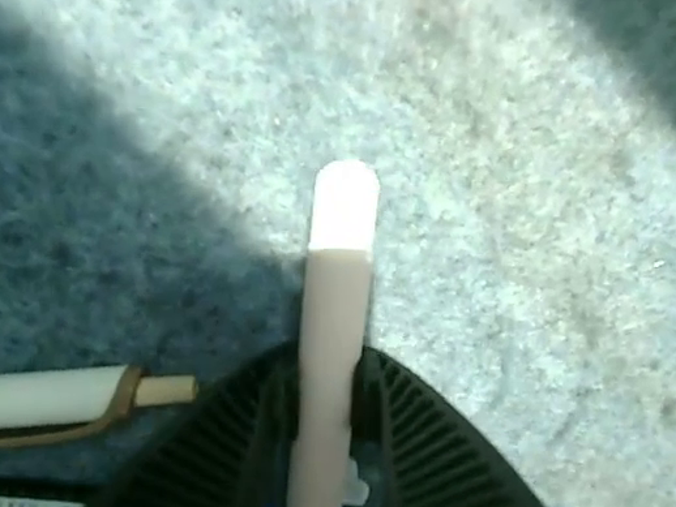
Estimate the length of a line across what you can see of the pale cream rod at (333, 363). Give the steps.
Actual size ≈ 1.1 cm
Endpoints: (299, 360), (355, 366)
Size in the image = √((355 − 299)² + (366 − 360)²) = 56 px
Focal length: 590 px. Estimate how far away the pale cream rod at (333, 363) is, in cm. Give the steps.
Distance from the camera = focal length × actual size ÷ size in the image = 590 × 1.1 ÷ 56 = 11.6 cm
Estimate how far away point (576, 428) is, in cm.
12.6
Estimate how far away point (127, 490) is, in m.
0.084
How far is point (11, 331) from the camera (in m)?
0.116
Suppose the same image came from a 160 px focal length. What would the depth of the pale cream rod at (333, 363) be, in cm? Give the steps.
Distance from the camera = focal length × actual size ÷ size in the image = 160 × 1.1 ÷ 56 = 3.1 cm
